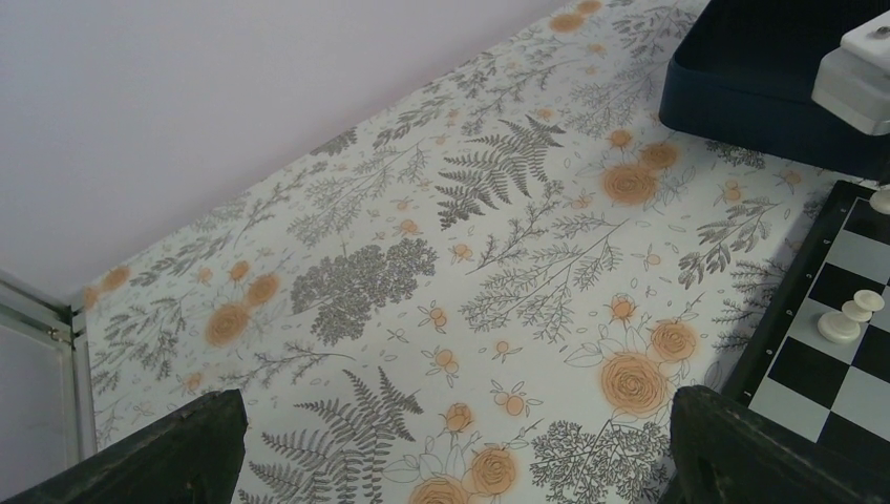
[request] Looking down the gripper's axis, how far ahead of the tips is the matt printed table cover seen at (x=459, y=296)? Measure in centimeters. Answer in JSON.
[reply] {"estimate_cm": 23.7}
[request] Tell me the sideways offset of the matt printed table cover relative to the end effector. Measure in centimeters. Answer in JSON. Count left as positive.
[reply] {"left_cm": -0.5}
